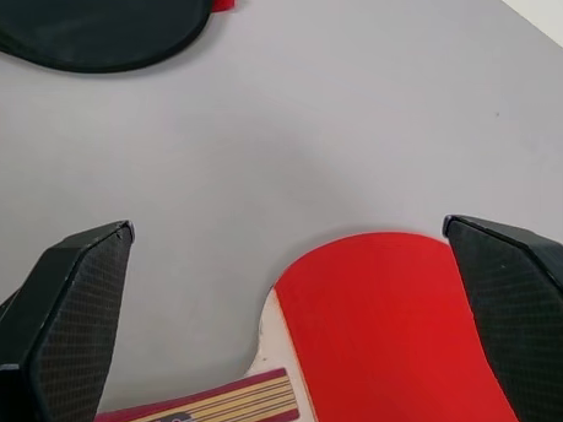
the spot at (71, 61) distance from lens: 30.1 cm
the spot at (50, 310) distance to camera: 6.5 cm
farther object (the spot at (535, 329) | the spot at (313, 340)): The spot at (313, 340)
